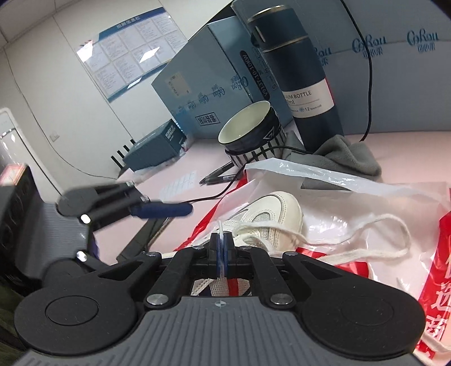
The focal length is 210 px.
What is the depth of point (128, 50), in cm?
176.2
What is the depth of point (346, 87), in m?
0.246
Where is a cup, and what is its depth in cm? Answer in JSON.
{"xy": [254, 130], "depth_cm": 31.0}
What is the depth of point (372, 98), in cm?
23.0
